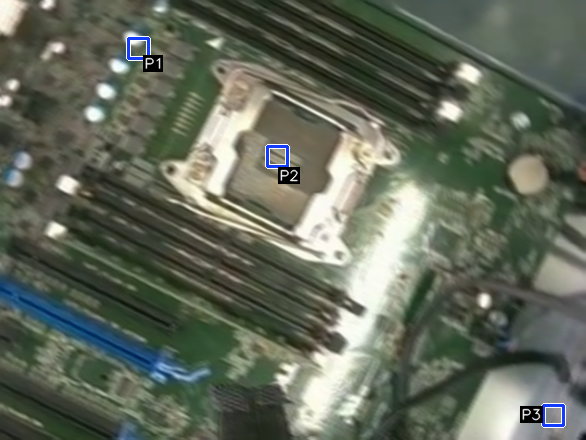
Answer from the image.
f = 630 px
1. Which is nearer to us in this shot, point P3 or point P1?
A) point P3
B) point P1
B) point P1
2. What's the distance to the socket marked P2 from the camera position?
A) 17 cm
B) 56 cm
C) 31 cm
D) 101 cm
C) 31 cm
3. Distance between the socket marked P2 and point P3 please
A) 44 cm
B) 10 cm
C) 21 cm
C) 21 cm
